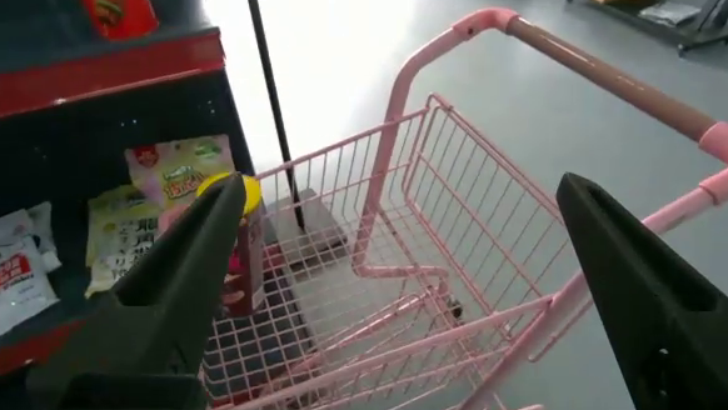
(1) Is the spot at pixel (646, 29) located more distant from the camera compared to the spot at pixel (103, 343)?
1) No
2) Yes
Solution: 2)
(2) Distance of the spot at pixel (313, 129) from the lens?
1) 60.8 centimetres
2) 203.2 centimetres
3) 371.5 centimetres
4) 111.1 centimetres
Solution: 2)
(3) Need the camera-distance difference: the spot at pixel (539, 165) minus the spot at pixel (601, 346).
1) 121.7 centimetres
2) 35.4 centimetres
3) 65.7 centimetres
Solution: 3)
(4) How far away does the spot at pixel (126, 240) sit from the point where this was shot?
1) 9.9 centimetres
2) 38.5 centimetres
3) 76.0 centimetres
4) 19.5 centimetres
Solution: 3)
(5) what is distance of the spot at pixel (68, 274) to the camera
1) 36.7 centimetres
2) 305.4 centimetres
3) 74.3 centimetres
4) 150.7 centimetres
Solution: 3)
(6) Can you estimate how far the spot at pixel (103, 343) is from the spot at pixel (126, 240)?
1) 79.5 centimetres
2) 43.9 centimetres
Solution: 1)
